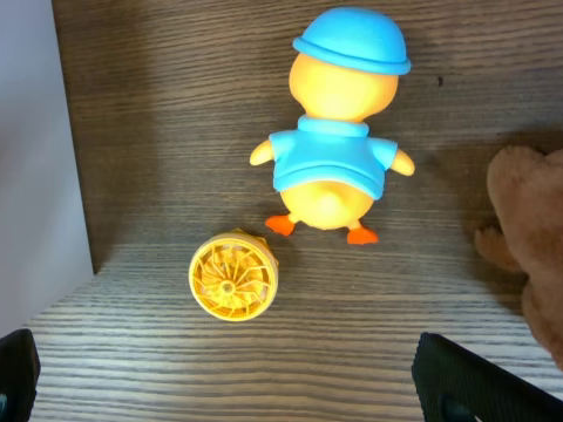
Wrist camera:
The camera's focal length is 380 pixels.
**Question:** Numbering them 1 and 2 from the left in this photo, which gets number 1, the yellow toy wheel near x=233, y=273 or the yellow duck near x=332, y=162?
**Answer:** the yellow toy wheel

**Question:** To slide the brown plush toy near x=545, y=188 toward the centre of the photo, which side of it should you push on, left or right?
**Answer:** right

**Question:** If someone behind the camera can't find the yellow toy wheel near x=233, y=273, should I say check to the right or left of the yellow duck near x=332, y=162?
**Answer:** left

